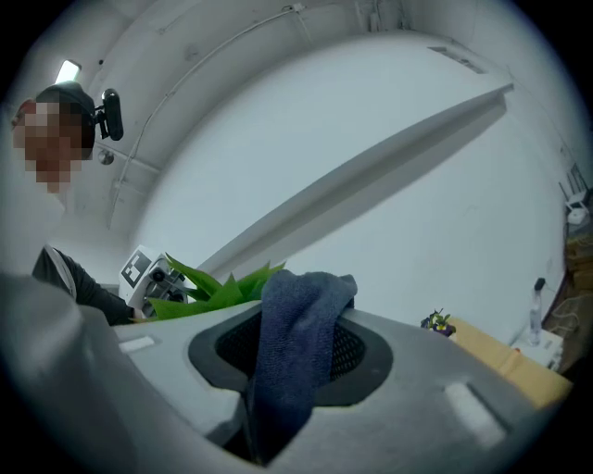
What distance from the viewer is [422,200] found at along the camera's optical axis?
456mm

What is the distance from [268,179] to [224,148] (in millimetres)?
498

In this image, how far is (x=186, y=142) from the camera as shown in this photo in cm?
113.3

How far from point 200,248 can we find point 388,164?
1022mm

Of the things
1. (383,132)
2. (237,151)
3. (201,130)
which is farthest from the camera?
(201,130)

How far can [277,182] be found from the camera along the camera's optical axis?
53.7cm

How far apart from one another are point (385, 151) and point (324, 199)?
343 mm

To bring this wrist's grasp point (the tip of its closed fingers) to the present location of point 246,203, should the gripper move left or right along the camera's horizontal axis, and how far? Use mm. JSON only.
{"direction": "left", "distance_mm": 204}

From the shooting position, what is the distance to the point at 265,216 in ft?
1.763

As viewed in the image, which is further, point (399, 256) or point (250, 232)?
point (250, 232)

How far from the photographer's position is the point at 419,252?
0.437 meters

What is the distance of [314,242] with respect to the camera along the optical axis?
1.976ft

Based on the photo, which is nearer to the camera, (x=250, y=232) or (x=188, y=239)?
(x=250, y=232)

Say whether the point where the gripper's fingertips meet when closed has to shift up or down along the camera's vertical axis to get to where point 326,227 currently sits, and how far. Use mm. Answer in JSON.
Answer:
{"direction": "up", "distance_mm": 86}

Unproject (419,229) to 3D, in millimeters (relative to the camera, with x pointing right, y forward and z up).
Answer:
(493, 449, 23)

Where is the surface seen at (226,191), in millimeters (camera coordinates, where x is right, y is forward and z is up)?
(-350, 650, 222)

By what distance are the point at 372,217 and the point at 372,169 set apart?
22.5 cm

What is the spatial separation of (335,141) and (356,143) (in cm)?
8.1

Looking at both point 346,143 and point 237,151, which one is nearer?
point 346,143

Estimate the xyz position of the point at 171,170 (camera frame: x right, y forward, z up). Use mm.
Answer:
(-1317, 1120, 684)

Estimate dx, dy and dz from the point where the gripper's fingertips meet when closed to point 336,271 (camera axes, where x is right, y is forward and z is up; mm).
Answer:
(175, 440, -97)

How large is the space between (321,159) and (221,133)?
859 mm

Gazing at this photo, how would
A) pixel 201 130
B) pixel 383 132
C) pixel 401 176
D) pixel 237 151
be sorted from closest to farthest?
1. pixel 383 132
2. pixel 401 176
3. pixel 237 151
4. pixel 201 130

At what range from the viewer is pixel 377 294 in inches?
18.58

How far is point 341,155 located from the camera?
17.95 inches

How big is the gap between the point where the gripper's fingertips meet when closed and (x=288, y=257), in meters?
0.531

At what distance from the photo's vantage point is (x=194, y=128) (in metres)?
1.167
